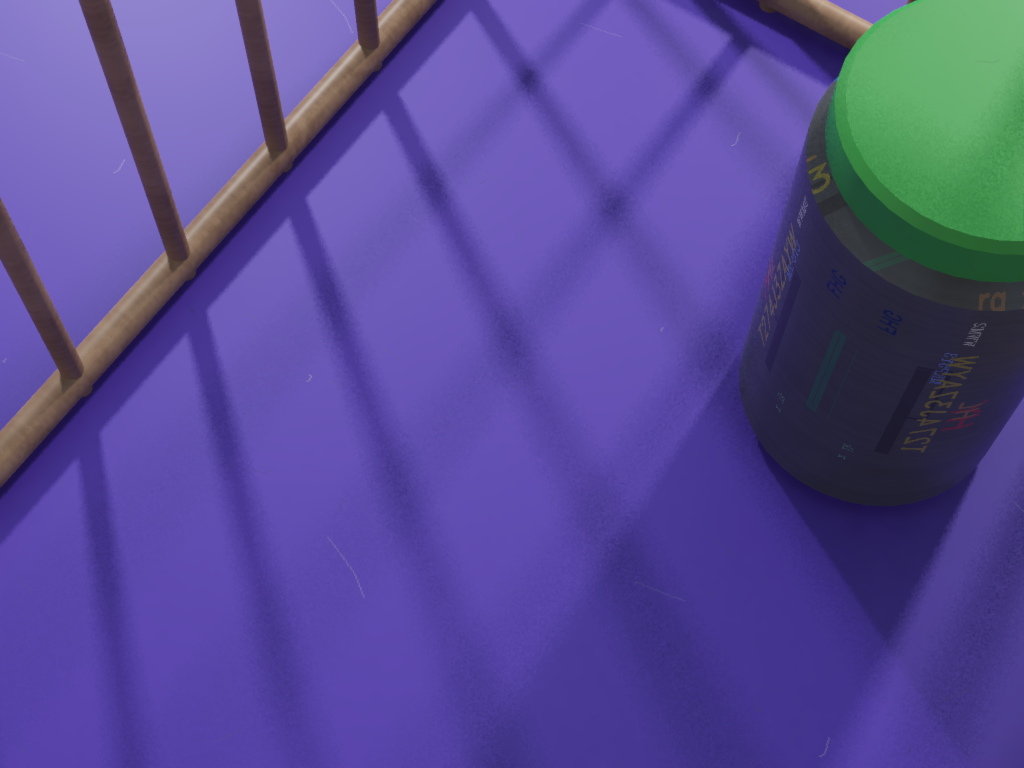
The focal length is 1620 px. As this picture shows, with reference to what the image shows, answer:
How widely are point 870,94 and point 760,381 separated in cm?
10.7

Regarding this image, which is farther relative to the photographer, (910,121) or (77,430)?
(77,430)

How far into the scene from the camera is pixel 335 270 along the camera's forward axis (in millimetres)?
477

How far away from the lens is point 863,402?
0.39m

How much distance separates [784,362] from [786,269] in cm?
3.1

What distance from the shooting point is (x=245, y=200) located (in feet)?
1.56

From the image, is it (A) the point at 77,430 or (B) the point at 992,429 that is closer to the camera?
(B) the point at 992,429

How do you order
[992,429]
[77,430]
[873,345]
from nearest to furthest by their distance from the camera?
[873,345], [992,429], [77,430]

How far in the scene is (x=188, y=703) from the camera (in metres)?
0.42

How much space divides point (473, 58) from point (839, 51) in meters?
0.12

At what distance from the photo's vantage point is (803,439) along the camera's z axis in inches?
16.66

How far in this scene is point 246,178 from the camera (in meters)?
0.48

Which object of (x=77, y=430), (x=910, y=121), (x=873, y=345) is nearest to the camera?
(x=910, y=121)

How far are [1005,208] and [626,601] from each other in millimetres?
156

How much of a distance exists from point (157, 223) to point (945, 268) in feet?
0.72

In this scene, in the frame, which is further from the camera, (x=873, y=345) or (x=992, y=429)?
(x=992, y=429)

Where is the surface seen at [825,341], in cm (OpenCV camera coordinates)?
(7.4, -1.0, 38.1)

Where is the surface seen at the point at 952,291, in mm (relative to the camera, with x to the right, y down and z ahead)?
(93, -19, 341)

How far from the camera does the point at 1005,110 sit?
0.34m

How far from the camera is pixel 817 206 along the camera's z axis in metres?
0.35

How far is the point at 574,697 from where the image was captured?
0.42m

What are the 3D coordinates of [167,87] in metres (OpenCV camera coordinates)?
(-0.107, -0.092, 0.506)

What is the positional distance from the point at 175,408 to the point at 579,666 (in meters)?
0.14
